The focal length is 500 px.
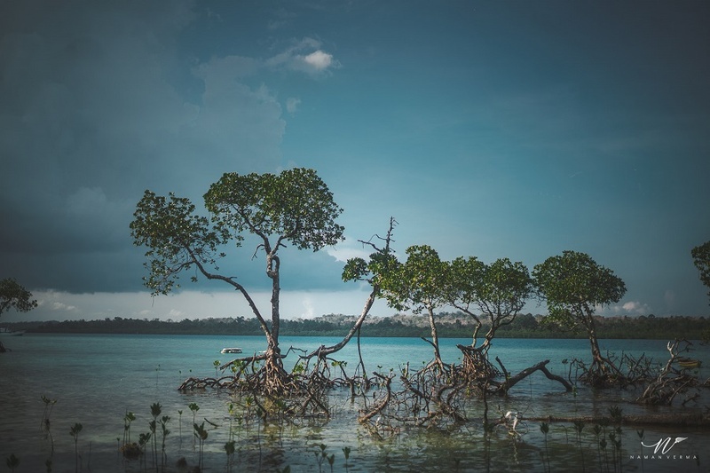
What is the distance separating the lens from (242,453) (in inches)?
534

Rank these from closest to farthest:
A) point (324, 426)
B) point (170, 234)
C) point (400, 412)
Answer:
point (324, 426) → point (400, 412) → point (170, 234)

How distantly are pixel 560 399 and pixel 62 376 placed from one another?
35.1m

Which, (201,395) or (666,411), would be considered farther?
(201,395)

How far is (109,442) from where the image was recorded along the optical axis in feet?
49.8

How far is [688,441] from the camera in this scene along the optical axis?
14617mm

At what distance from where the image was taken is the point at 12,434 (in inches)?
637

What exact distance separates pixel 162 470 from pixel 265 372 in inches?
554

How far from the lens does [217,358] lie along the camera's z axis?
7319 centimetres

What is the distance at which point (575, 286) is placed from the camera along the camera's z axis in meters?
31.4

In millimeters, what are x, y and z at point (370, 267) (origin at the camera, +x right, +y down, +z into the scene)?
(846, 1691, 27406)

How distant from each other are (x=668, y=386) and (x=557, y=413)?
790 centimetres

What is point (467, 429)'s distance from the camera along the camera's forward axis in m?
17.0

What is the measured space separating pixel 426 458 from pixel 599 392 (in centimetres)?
1922

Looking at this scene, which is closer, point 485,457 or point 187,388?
point 485,457

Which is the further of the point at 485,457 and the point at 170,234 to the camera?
the point at 170,234

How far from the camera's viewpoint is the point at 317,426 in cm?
1780

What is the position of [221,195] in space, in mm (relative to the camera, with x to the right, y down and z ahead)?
(-6979, -2133, 26297)

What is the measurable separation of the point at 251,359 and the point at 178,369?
75.3 feet

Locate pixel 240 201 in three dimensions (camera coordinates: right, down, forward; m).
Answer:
(-6.06, -1.84, 26.77)

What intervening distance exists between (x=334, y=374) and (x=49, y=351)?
56169mm

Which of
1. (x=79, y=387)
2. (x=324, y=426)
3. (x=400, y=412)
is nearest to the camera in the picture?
(x=324, y=426)

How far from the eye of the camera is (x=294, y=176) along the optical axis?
1061 inches
